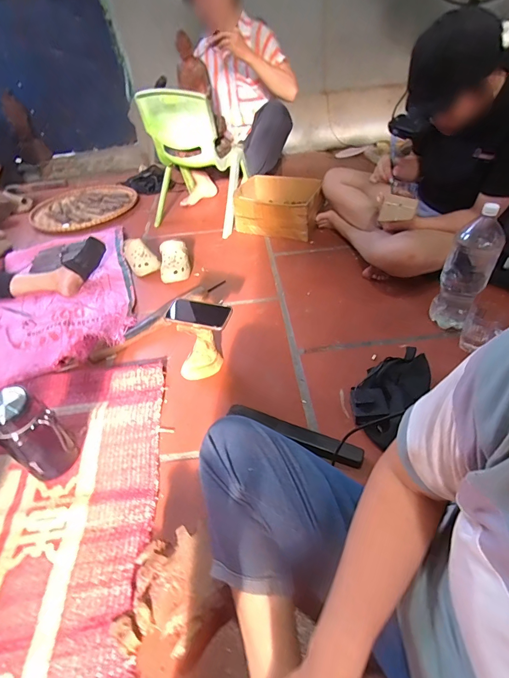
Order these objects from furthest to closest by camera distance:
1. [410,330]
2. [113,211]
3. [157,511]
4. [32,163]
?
[32,163]
[113,211]
[410,330]
[157,511]

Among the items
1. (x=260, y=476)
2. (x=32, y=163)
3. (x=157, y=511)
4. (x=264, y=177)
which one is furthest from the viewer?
(x=32, y=163)

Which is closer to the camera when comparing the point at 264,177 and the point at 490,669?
the point at 490,669

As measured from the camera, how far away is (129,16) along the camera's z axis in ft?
5.147

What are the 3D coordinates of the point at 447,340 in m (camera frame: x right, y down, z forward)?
(0.522, 0.003, 0.935)

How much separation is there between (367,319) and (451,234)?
1.135 feet

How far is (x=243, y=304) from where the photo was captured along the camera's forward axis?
1.110m

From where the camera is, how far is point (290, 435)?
2.414 feet

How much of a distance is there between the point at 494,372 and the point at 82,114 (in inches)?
96.61

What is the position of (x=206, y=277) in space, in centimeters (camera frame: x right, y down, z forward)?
(-16.6, -21.4, 120.3)

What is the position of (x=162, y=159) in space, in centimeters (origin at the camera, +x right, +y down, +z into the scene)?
(-35.8, -70.0, 134.8)

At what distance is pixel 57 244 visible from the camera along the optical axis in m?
1.398

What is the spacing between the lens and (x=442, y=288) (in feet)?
3.044

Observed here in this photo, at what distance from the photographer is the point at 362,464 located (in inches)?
27.75

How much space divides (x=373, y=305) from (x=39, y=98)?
2064 mm

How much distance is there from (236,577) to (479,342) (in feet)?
2.532

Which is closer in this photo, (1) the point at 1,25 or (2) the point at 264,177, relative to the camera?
(2) the point at 264,177

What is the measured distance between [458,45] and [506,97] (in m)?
0.187

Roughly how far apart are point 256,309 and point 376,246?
401 mm

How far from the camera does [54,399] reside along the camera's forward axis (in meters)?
0.868

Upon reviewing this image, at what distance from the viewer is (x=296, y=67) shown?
80.97 inches

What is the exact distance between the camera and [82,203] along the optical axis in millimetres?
1680
